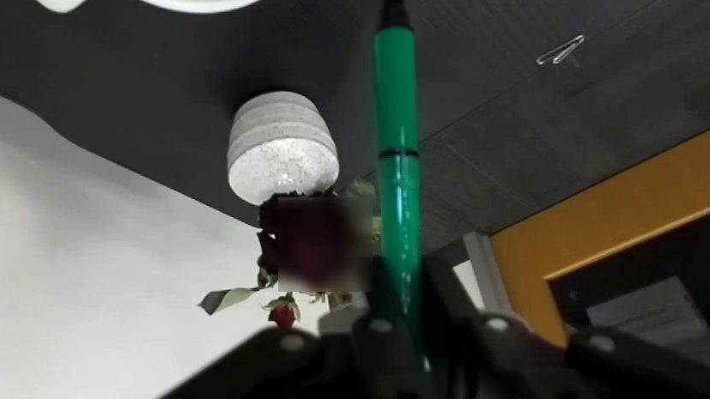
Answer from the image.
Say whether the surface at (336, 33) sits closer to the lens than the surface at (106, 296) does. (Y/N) Y.
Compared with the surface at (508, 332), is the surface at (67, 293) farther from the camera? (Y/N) Y.
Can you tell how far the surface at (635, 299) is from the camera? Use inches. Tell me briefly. In camera coordinates, the surface at (635, 299) has a depth of 83.5 in.
